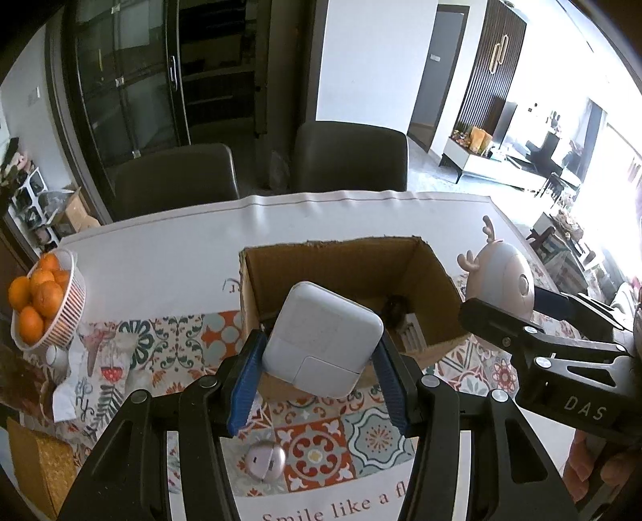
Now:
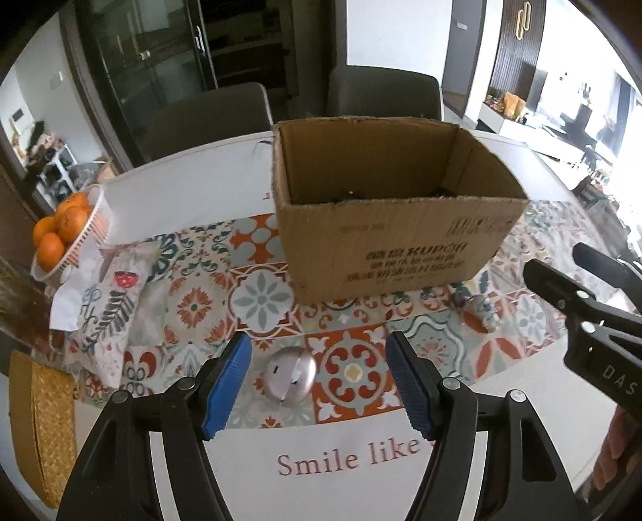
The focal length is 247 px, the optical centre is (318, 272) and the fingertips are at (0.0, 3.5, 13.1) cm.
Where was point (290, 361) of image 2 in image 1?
[265, 453]
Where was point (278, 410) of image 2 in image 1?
[259, 484]
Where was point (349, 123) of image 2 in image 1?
[312, 248]
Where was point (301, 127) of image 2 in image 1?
[266, 253]
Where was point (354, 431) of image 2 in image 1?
[318, 496]
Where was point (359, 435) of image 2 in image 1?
[323, 498]
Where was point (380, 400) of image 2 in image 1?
[338, 474]
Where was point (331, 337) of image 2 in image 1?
[295, 430]
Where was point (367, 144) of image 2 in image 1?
[329, 263]
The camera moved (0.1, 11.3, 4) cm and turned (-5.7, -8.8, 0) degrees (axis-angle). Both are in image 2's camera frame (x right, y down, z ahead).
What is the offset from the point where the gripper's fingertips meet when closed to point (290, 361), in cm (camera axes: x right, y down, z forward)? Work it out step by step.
Same point in image 1: (265, 453)
Lens distortion: too large to triangulate
Depth ≈ 22.7 cm
Right of the camera ≈ -2.7 cm
Down from the camera ≈ 8.6 cm
From the fingertips = (right, down, depth) − fingertips = (-2.7, 8.6, 22.7) − (0.0, 3.5, 13.1) = (-2.7, 5.1, 9.6) cm
Would the fingertips close on that exact spot? no
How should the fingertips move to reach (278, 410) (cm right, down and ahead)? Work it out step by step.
Same point in image 1: (259, 484)
Lens distortion: too large to triangulate
Depth ≈ 22.6 cm
Right of the camera ≈ -4.2 cm
Down from the camera ≈ 14.4 cm
From the fingertips = (right, down, depth) − fingertips = (-4.2, 14.4, 22.6) − (0.0, 3.5, 13.1) = (-4.2, 10.9, 9.5) cm
Would the fingertips close on that exact spot? no
